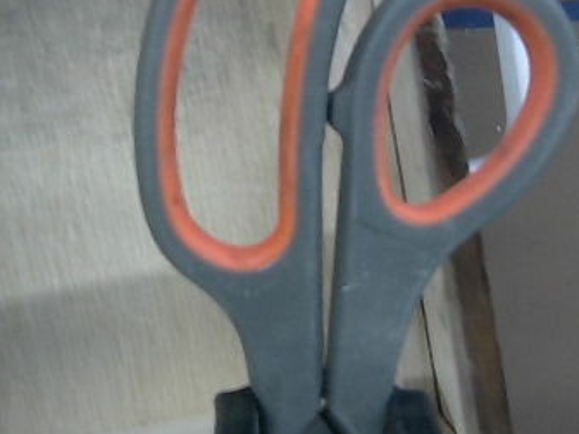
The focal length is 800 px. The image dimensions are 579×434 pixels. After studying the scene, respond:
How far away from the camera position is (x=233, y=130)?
0.852 feet

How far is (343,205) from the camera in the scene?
14.4 centimetres

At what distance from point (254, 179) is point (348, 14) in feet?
0.213

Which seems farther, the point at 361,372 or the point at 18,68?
the point at 18,68

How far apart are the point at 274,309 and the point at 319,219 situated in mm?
18

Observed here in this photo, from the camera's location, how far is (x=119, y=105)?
0.827 ft

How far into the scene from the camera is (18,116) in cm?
24.9

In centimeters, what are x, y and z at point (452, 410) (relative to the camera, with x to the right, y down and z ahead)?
(4.6, 5.5, 23.4)

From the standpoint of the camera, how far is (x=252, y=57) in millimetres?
255

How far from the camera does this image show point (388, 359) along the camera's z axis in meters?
0.150

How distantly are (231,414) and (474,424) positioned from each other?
0.314ft

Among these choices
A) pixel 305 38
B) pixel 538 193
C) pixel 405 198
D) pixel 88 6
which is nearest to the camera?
pixel 305 38

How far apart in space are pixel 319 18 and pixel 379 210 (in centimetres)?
3.6

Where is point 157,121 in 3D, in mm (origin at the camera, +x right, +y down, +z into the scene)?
(-24, -17, 144)

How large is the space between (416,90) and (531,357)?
0.236m

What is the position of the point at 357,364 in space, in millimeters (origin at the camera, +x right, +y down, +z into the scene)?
(12, 27, 149)

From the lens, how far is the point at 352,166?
0.142 metres

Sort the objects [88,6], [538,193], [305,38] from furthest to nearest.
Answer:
[538,193], [88,6], [305,38]

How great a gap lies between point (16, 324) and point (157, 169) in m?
0.142

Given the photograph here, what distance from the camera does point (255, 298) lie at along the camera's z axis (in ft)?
0.475

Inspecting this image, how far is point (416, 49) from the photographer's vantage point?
19.9cm
